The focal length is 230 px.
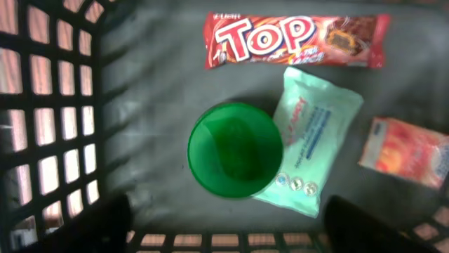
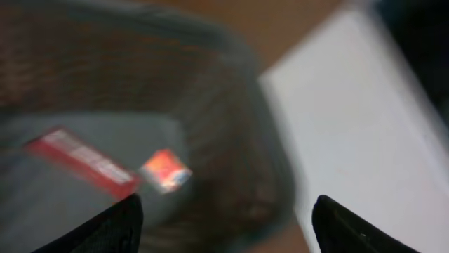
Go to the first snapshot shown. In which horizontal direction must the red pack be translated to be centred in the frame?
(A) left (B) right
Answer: A
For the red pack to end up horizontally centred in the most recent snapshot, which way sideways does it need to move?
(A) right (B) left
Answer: A
